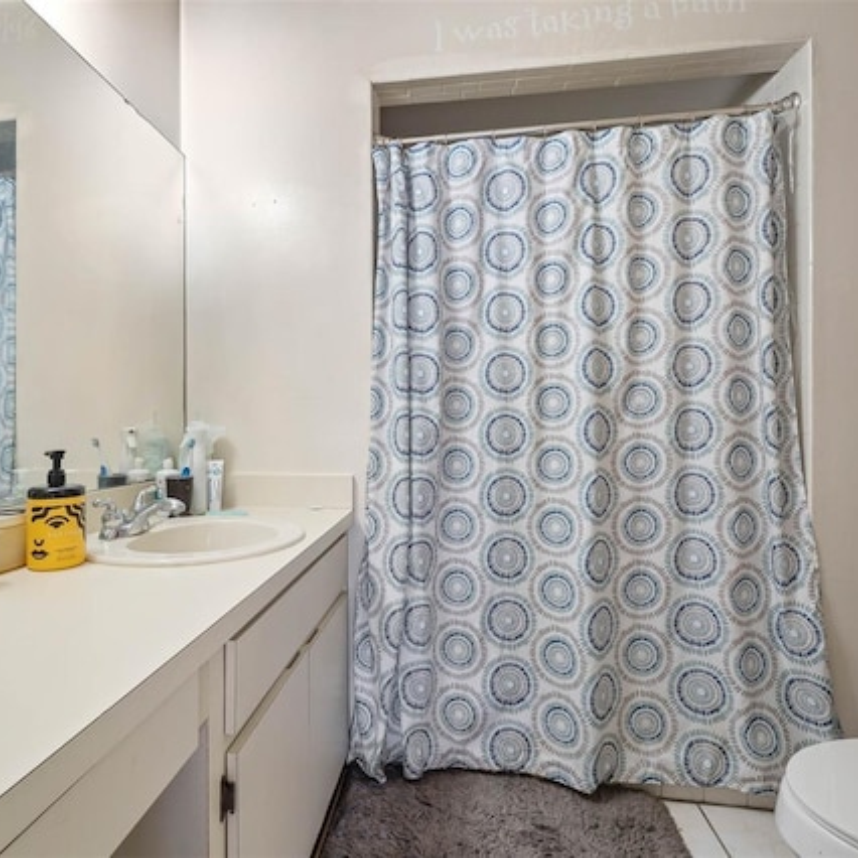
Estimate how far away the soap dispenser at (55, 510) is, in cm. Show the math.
Edges: (55, 449), (54, 571)
Actual size ≈ 23.0 cm
Apparent size = sqrt((55 - 54)^2 + (571 - 449)^2) = 122 px
Focal length ≈ 520 px
Depth = focal length * actual size / apparent size = 520 * 23.0 / 122 = 98.0 cm
